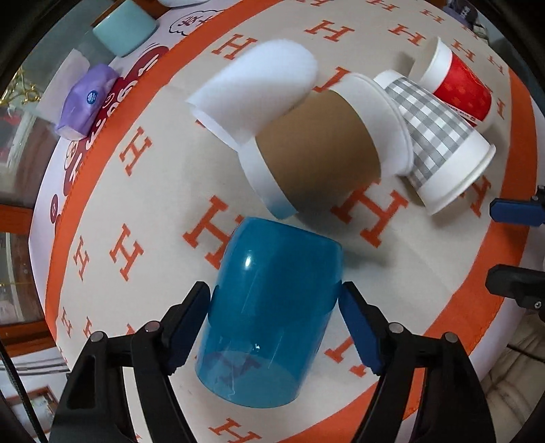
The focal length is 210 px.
Taking depth into account, the surface at <288, 192> and the surface at <256, 278> are 0.044 m apart.
Taking depth into account, the surface at <286, 271> and the surface at <217, 72> are 0.217 m apart.
Taking depth into account, the surface at <336, 367> and the surface at <405, 274> are 0.089 m apart.
